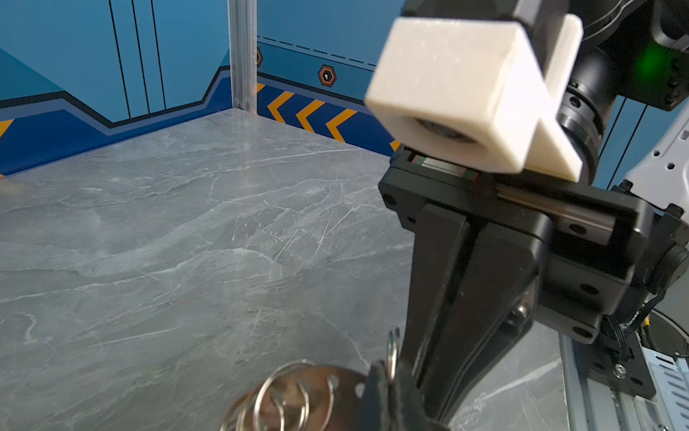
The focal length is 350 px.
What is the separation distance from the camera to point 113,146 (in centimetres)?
61.2

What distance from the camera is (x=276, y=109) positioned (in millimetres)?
873

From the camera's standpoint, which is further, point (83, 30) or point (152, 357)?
point (83, 30)

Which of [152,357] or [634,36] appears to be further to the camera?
[152,357]

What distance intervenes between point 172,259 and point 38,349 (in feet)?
0.40

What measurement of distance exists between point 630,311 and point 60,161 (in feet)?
2.53

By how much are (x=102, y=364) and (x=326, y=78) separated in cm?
62.5

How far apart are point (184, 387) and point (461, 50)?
1.055 feet

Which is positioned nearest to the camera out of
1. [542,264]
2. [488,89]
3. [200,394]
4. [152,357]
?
[488,89]

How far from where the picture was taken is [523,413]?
298 millimetres

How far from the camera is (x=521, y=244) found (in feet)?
0.37

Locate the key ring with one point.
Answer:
(277, 408)

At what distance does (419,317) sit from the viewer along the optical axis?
0.13m

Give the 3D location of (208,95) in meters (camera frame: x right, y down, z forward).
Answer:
(-0.299, -0.256, 0.808)

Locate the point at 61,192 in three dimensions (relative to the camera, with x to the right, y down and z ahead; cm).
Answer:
(-35.6, -3.1, 49.8)

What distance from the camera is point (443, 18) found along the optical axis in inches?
2.57

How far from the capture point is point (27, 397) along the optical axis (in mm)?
293

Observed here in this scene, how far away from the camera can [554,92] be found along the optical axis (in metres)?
0.08
